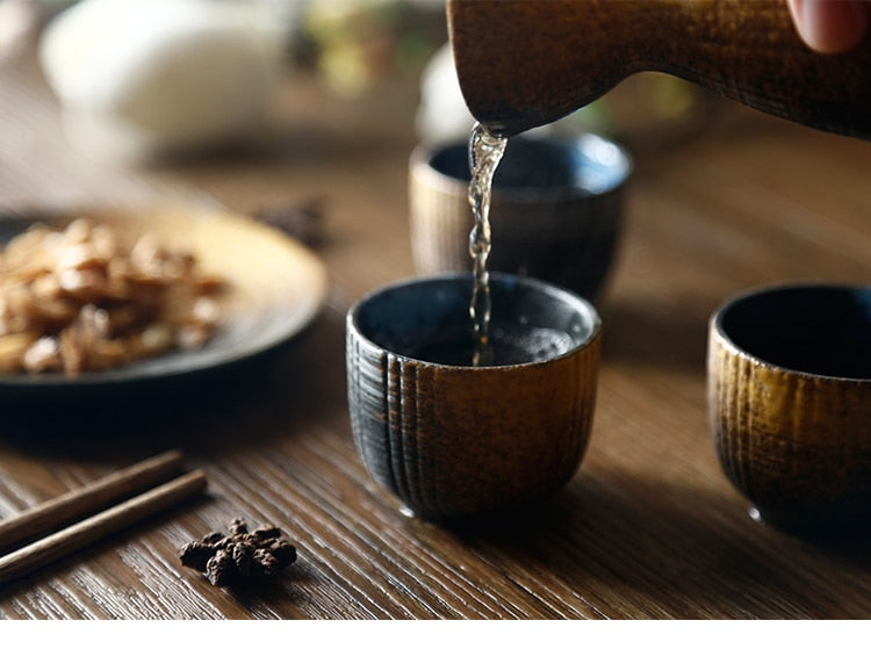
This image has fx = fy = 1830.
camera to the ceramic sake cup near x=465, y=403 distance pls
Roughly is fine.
39 cm

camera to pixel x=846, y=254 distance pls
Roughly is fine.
57 cm

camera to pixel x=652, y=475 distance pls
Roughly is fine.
44 cm

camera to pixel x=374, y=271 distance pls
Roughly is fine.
56 cm

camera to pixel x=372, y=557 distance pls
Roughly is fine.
41 cm

